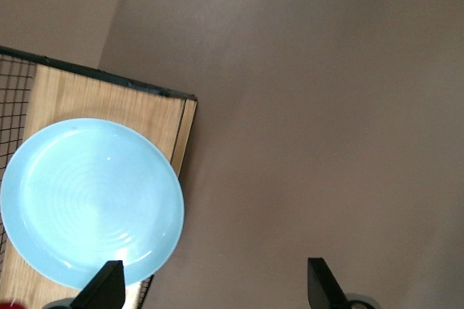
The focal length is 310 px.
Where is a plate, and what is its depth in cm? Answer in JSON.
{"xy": [92, 193], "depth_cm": 31.3}
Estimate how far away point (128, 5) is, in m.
0.445
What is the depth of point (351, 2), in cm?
45.6
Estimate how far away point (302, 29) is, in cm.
46.1
